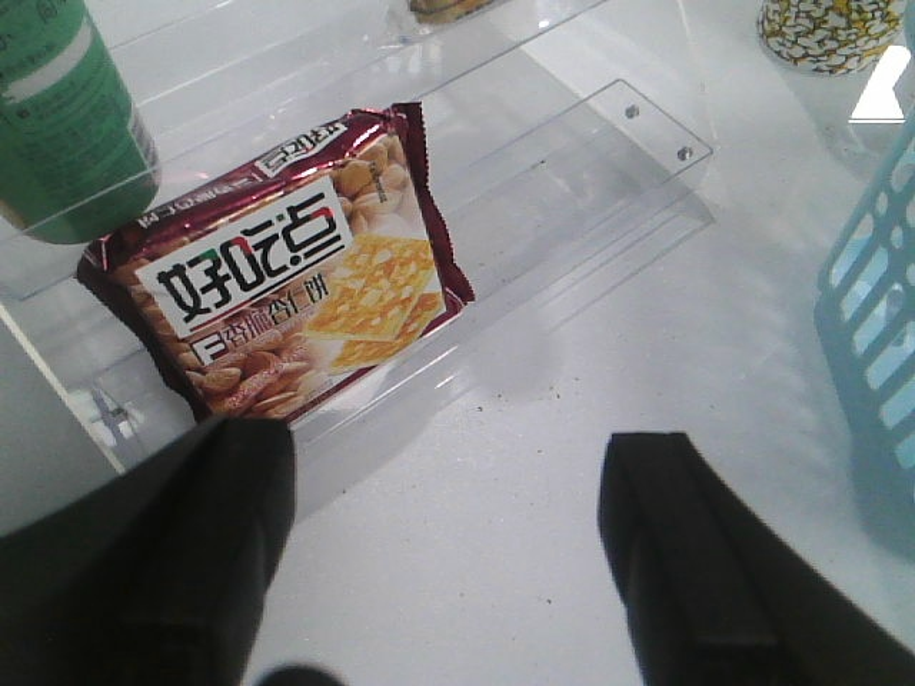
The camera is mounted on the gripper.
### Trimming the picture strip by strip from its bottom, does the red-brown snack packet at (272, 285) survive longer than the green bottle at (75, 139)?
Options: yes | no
no

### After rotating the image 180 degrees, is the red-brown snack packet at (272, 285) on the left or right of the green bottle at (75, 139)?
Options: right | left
left

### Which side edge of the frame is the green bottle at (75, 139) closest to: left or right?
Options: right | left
left

